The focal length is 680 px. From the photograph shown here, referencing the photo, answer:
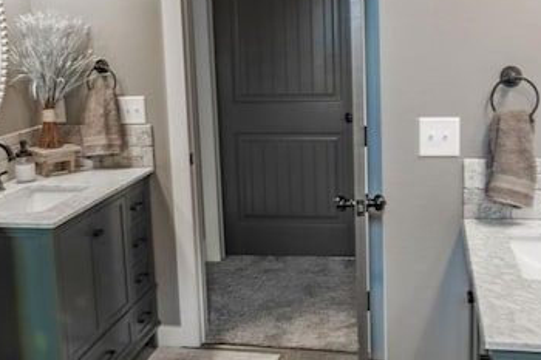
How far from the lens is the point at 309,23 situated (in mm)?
4291

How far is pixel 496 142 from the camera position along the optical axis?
2074 mm

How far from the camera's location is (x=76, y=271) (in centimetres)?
265

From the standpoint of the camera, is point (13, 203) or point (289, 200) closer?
point (13, 203)

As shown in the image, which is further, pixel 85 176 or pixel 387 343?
pixel 85 176

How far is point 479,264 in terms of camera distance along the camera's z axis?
1834mm

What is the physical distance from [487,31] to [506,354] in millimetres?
1056

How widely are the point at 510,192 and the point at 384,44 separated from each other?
60 centimetres

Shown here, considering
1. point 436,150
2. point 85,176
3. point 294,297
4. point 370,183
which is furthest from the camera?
point 294,297

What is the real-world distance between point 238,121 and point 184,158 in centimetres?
131

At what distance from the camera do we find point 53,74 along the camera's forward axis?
314 centimetres

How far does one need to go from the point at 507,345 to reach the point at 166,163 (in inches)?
85.6

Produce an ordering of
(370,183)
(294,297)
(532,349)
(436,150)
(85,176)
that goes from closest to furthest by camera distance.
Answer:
(532,349)
(436,150)
(370,183)
(85,176)
(294,297)

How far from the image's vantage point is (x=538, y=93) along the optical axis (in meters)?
2.09

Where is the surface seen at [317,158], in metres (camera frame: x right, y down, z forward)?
(0.31, -0.14, 4.51)

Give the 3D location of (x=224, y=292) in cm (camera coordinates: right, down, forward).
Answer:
(-27, 67, 417)

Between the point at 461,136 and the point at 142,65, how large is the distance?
1.67 m

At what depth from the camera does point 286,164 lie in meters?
4.57

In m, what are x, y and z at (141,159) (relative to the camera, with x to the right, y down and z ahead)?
(-0.62, -0.10, 3.32)

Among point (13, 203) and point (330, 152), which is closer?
point (13, 203)

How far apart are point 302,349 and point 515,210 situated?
1564mm

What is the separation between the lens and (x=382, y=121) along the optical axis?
2208mm

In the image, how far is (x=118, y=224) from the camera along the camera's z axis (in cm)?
302
